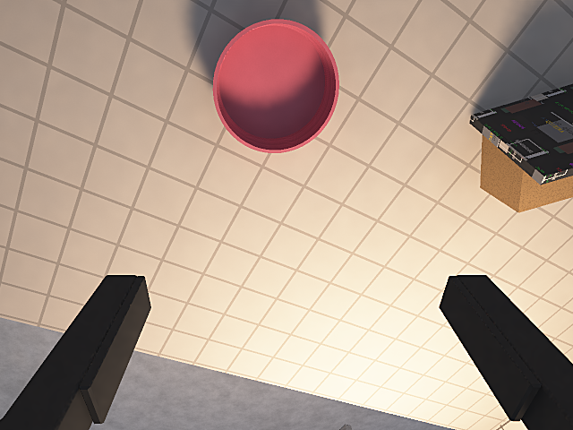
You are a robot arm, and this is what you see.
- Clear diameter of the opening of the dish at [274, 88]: 100 millimeters
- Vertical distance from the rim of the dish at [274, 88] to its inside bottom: 31 millimeters
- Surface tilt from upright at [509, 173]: 0°
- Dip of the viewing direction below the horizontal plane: 59°
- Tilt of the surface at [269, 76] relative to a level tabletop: 0°
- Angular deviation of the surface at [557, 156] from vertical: 16°
